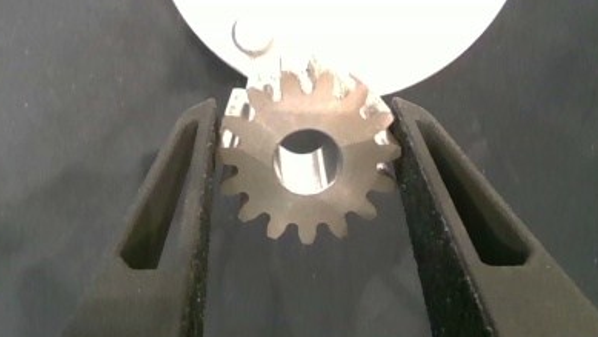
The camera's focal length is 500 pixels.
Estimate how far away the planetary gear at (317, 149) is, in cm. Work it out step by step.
Physical size ≈ 3.7 cm
Edge pixels: (231, 166), (391, 136)
Size in the image = √((391 − 231)² + (166 − 136)²) = 163 px
Depth = focal length × physical size ÷ size in the image = 500 × 3.7 ÷ 163 = 11.3 cm
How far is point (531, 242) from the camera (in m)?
0.078
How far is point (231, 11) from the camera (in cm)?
18.4
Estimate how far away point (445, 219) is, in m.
0.085
